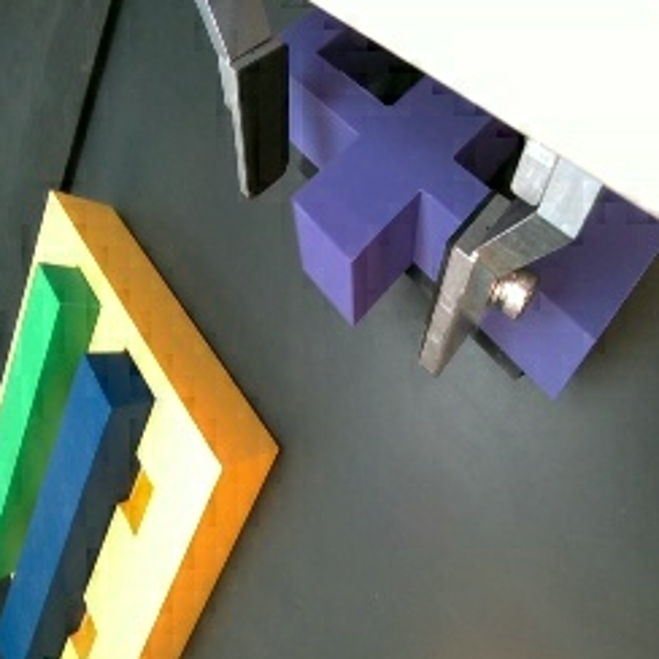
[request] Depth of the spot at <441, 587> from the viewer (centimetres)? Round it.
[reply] 21
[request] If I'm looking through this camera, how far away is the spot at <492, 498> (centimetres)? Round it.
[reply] 20
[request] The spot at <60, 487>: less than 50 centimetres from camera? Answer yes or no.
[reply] Yes
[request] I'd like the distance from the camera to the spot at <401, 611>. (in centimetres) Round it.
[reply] 23
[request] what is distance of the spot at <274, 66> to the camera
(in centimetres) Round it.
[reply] 15
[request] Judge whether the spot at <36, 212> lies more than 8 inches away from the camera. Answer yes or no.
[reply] Yes
